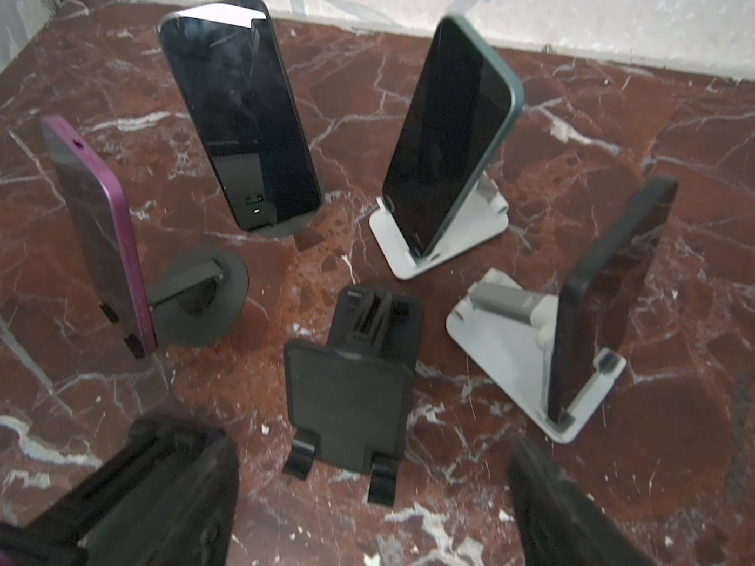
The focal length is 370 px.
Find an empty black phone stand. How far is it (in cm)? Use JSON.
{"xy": [347, 402], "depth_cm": 19.7}
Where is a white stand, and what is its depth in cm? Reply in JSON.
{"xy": [514, 338], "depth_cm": 27.2}
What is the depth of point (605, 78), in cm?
38.2
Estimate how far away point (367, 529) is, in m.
0.240
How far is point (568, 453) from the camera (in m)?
0.249
